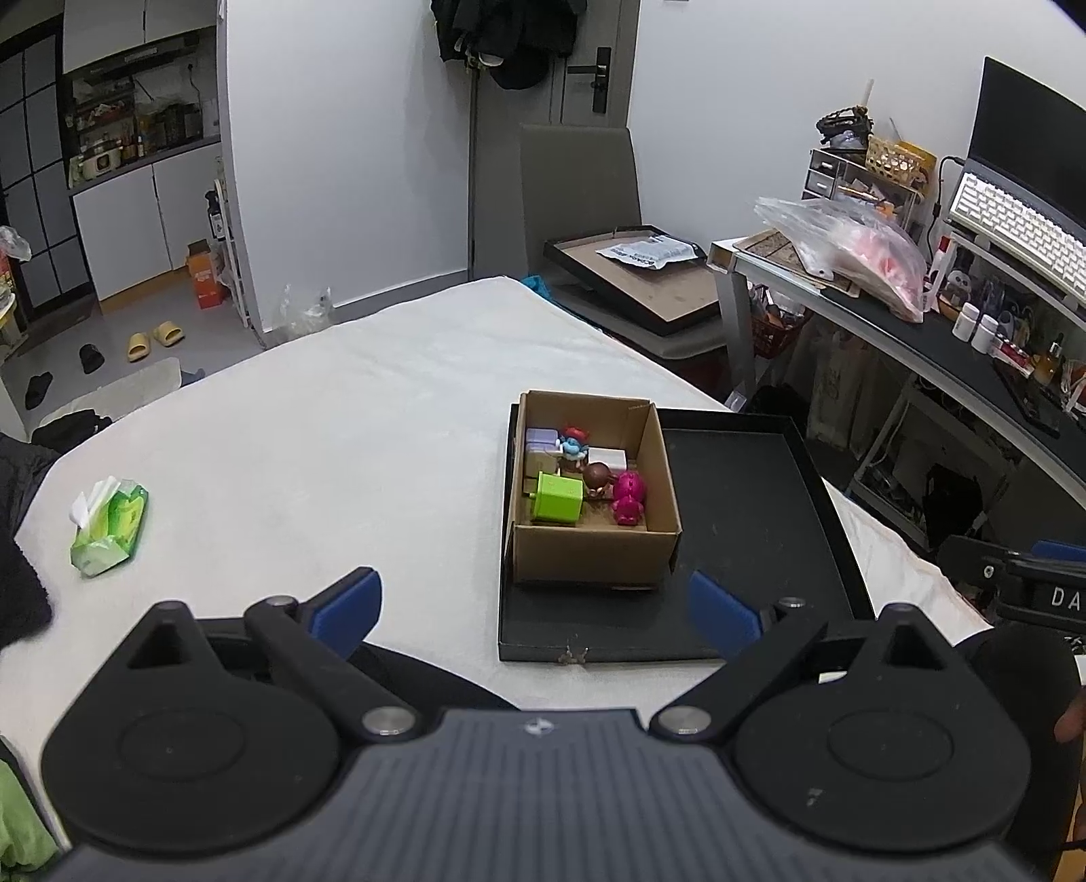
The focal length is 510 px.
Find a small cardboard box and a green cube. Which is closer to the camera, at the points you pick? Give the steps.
Small cardboard box: pixel (594, 554), depth ~ 42.8 cm
Green cube: pixel (557, 496), depth ~ 49.7 cm
Comparison: 42.8 < 49.7
Closer: small cardboard box
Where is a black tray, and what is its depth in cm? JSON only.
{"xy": [746, 516], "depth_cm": 55.2}
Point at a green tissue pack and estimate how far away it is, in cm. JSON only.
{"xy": [108, 525], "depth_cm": 45.8}
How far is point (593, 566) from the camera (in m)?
0.44
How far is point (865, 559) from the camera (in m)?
0.50
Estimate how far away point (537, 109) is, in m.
1.31
